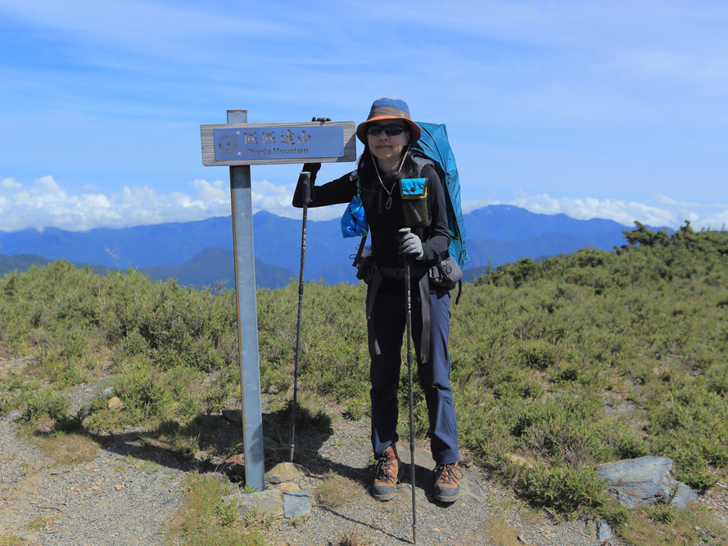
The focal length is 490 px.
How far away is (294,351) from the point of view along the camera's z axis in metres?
6.21

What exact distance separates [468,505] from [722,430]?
3.19m

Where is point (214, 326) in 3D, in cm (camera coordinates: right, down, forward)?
(-193, 68, 624)

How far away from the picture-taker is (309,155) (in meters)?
3.66

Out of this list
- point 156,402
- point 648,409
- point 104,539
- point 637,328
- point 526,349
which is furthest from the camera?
point 637,328

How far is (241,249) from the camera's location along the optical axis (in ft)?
12.0

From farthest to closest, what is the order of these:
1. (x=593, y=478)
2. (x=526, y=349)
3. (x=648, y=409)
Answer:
(x=526, y=349) > (x=648, y=409) > (x=593, y=478)

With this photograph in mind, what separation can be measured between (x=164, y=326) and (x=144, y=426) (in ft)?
5.88

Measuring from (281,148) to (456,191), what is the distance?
139 cm

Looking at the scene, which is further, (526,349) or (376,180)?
(526,349)

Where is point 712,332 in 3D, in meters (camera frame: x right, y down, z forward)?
(5.88, 1.01, 8.36)

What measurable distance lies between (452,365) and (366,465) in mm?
2203

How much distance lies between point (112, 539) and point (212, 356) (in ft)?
9.02

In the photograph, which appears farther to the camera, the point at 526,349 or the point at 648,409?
the point at 526,349

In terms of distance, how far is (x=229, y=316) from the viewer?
21.5 feet

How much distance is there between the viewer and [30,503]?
3.53 meters

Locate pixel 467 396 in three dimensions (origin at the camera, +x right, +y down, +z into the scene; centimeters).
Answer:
(117, 140, 555)

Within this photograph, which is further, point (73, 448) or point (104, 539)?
point (73, 448)

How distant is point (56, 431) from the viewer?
4.36m

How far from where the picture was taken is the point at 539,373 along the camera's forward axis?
6705mm

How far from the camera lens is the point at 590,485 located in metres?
3.94

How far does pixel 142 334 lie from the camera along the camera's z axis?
6.24 metres

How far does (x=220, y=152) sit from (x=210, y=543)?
2674 millimetres
